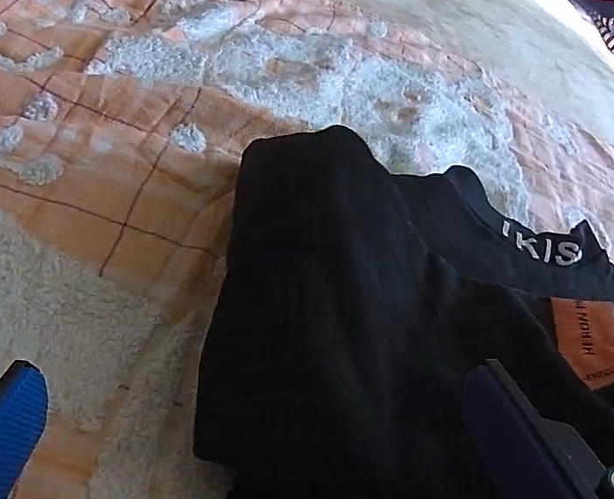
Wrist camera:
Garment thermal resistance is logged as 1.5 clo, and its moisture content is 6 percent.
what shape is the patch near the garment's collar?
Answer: Rectangular, as far as it's visible
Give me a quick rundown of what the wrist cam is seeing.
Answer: A folded black garment with white lettering at the collar and an orange label is lying on a fuzzy orange and whitish textile with dark crossing lines. Two gripper fingers show at the lower edges of the view, the left one bright blue. A pale surface is visible at the top right.
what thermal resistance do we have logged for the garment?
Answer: The garment's thermal resistance is logged as 1.5 clo.
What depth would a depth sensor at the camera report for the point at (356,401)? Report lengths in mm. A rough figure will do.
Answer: 185mm.
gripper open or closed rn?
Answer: It's open, with the two fingers well apart.
